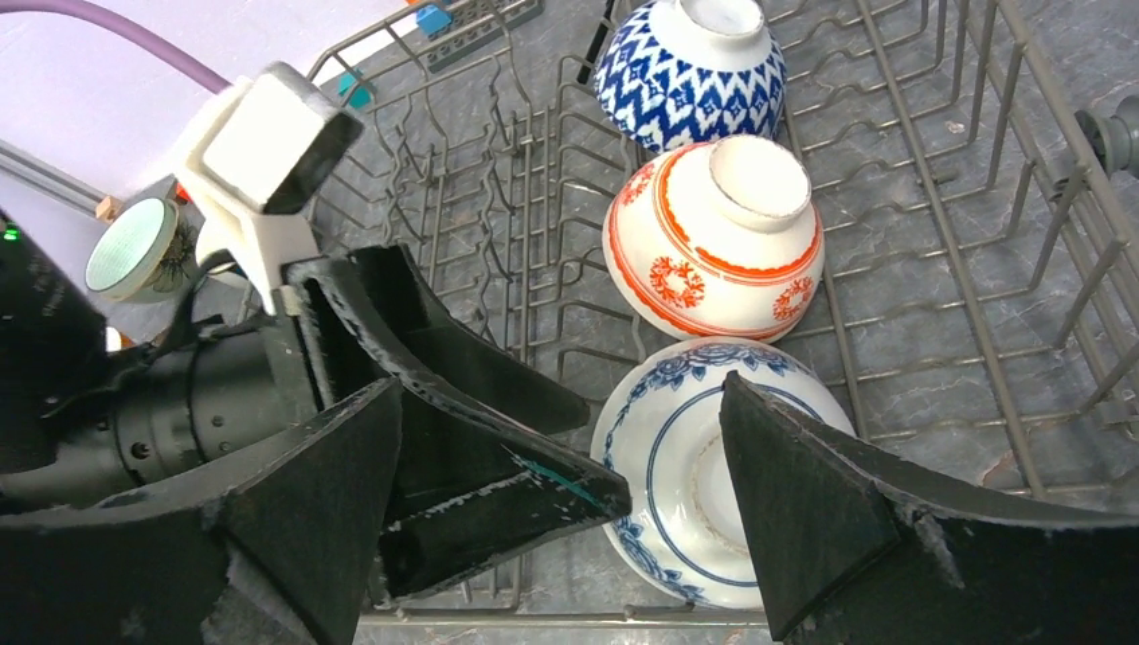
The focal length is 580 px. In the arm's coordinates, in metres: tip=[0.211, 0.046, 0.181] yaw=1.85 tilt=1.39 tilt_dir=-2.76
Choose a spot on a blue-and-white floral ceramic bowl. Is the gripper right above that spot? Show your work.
Blue-and-white floral ceramic bowl: pixel (689, 77)
Going straight down, the gripper lands at: (670, 462)
Offset right in the picture ≈ 0.025 m
Offset up in the picture ≈ 0.198 m
Picture right, in the arm's axes = (cos(yaw), sin(yaw)) = (cos(1.85), sin(1.85)) = (-0.276, 0.961)
Picture up, in the arm's axes = (-sin(yaw), cos(yaw)) = (-0.961, -0.276)
Move = offset right · picture right + offset up · picture up = 0.025 · (-0.276, 0.961) + 0.198 · (-0.961, -0.276) = (-0.197, -0.031) m
Goal = tip + move = (0.211, 0.046) + (-0.197, -0.031) = (0.014, 0.015) m
Length of the move = √((-0.197)² + (-0.031)²) = 0.199 m
Lined up (within 0.02 m)? 0.199 ≥ 0.02, so no
